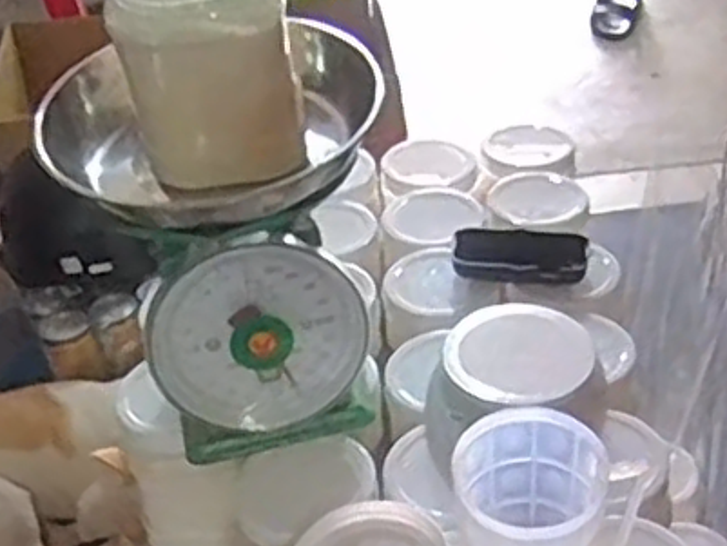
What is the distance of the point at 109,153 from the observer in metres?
0.627

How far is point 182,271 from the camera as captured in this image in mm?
642

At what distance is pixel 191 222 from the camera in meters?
0.611

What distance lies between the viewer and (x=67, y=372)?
4.123ft

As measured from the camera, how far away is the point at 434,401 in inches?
27.76

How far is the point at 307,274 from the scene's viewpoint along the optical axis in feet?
2.152

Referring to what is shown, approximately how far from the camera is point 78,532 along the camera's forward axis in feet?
3.800

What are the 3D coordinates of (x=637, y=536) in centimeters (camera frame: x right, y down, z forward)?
(17.0, 16.1, 60.3)

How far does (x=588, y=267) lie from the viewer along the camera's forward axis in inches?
32.57

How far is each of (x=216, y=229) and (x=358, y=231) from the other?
31.3 cm

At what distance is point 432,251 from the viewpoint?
0.832m

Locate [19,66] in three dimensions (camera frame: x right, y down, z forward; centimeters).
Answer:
(-62.2, -37.7, 200.6)

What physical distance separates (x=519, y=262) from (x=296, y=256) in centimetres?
23.2

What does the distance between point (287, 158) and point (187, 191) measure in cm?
6.2

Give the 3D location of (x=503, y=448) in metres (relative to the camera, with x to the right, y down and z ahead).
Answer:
(0.083, 0.102, 0.576)
